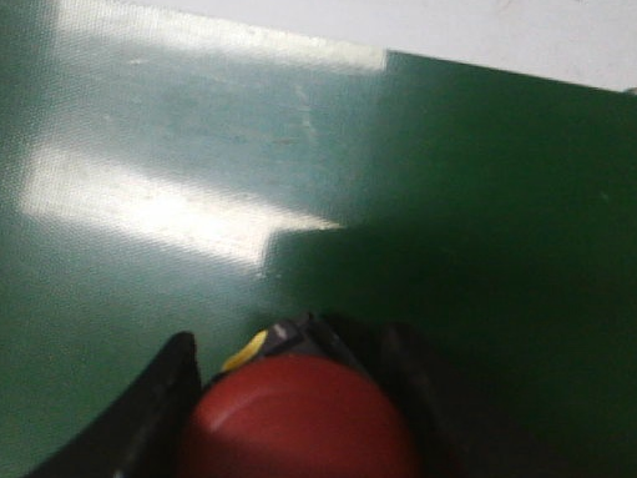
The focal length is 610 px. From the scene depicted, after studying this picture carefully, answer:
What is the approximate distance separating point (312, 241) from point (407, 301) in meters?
0.030

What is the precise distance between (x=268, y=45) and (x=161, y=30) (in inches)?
1.20

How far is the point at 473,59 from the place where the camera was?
23.8 centimetres

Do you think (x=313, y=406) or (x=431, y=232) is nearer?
(x=313, y=406)

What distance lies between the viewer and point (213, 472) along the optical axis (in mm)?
87

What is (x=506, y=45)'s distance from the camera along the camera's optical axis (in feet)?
0.781

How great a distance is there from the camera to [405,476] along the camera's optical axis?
89mm

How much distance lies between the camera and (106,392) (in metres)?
0.166

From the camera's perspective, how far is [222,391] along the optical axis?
94 millimetres

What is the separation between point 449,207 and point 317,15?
115mm

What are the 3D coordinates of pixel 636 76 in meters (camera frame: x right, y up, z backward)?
(0.119, 0.061, -0.237)

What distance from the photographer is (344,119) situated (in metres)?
0.167

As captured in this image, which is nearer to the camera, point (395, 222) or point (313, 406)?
point (313, 406)

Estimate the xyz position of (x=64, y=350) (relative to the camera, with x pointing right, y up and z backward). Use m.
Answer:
(-0.070, -0.030, -0.167)

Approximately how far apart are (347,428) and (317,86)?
104 mm

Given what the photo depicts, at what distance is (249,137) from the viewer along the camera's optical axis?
0.167 m

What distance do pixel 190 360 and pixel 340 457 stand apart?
0.030 meters

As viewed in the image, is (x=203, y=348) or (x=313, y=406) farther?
(x=203, y=348)

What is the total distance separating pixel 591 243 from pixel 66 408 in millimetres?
146

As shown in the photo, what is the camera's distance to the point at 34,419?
0.547 ft

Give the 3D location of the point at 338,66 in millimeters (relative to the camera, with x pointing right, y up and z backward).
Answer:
(5, 47, -167)
